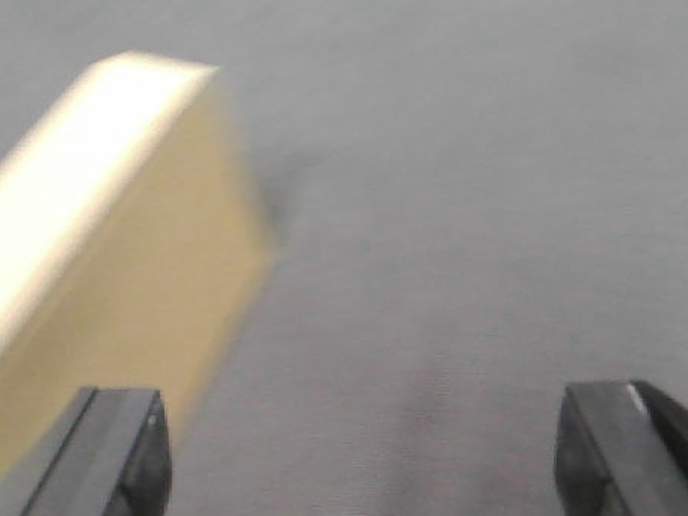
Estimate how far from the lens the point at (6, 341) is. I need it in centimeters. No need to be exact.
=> 28 cm from the camera.
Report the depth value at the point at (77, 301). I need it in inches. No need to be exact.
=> Around 12 in.
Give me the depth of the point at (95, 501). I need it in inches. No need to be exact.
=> Estimated at 4 in.
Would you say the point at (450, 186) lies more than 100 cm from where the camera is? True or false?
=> false
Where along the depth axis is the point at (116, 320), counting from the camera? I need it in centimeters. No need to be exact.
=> I'd say 34 cm.
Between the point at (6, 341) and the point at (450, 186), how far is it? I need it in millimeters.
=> Straight line: 312 mm.
